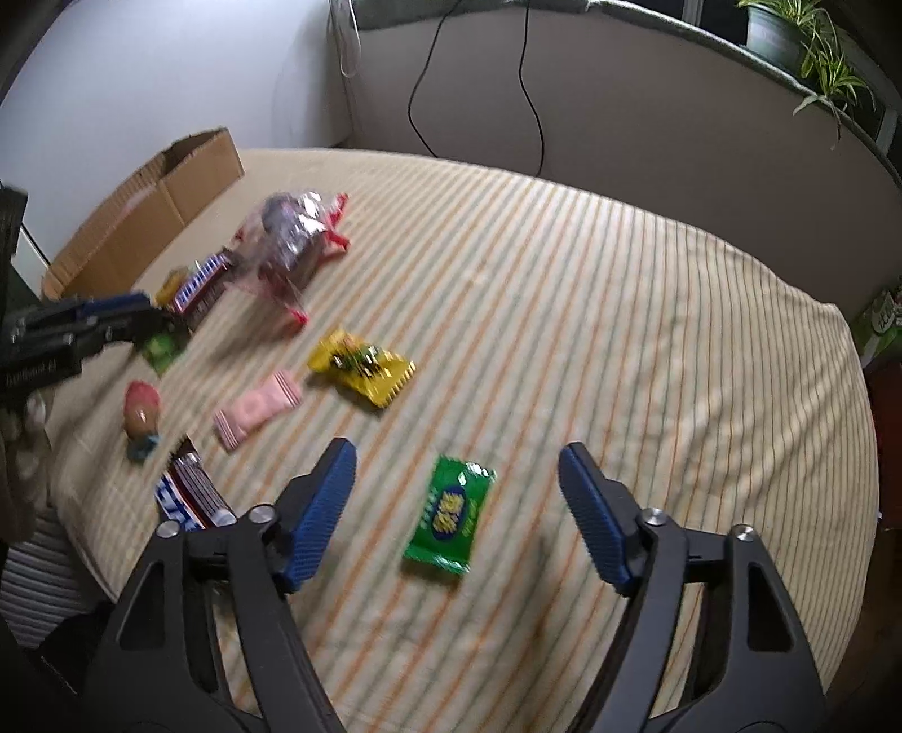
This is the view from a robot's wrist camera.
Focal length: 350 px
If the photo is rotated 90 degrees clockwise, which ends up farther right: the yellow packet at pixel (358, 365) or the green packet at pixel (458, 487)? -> the yellow packet
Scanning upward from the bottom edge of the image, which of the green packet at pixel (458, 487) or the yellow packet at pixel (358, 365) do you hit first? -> the green packet
